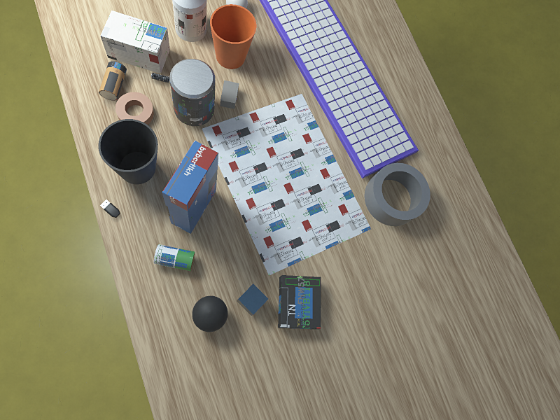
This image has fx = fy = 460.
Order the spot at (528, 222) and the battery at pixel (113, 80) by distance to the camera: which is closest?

The battery at pixel (113, 80).

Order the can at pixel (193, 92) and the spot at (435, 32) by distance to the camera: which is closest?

The can at pixel (193, 92).

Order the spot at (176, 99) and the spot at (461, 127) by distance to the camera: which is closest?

The spot at (176, 99).

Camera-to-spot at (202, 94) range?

743 millimeters.

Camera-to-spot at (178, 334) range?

740 millimeters.

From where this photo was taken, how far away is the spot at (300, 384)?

748 millimeters.

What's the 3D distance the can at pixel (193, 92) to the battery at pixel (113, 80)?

173 millimeters.

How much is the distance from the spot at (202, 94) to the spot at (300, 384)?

501 millimeters.

